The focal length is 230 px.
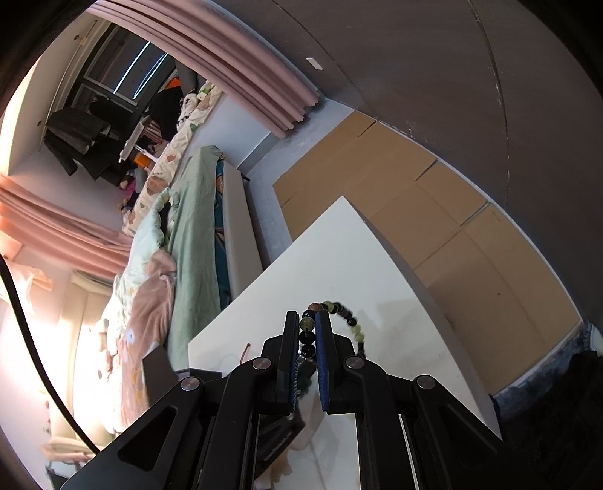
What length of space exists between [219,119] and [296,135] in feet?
1.820

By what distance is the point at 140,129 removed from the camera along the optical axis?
1208mm

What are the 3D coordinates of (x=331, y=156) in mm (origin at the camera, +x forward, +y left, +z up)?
(1085, -135, 520)

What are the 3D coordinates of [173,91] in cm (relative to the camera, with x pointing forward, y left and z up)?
(141.2, 116.6, 150.2)

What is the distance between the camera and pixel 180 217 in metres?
0.907

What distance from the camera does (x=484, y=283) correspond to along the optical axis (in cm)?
47.2

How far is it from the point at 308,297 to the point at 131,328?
2.154 ft

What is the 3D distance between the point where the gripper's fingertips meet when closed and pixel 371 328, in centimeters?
10.5

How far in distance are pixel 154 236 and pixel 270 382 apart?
37.81 inches

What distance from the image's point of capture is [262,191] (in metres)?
1.421

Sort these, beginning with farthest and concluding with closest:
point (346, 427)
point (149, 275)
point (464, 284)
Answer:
point (149, 275) > point (464, 284) > point (346, 427)

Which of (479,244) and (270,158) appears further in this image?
(270,158)

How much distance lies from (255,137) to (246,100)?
14.83 inches

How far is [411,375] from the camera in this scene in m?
0.164

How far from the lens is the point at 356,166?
943 mm

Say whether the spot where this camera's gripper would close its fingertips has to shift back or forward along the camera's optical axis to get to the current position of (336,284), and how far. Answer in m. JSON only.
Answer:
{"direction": "forward", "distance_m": 0.125}

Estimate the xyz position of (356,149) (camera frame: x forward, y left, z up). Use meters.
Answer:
(0.985, -0.241, 0.516)

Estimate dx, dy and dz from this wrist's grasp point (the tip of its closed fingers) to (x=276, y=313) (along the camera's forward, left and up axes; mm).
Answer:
(174, 39, -35)

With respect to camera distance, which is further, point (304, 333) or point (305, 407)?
point (305, 407)

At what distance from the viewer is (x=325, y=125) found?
4.072ft

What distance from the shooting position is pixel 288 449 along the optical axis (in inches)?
8.22

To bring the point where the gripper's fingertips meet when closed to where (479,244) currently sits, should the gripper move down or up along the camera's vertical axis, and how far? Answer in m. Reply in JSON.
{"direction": "up", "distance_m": 0.079}

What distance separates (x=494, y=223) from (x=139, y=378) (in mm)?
1057

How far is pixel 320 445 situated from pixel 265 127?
1600 millimetres

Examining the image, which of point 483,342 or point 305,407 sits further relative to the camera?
point 483,342

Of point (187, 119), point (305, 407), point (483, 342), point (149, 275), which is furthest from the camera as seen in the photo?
point (187, 119)

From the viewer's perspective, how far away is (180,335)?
49.9cm
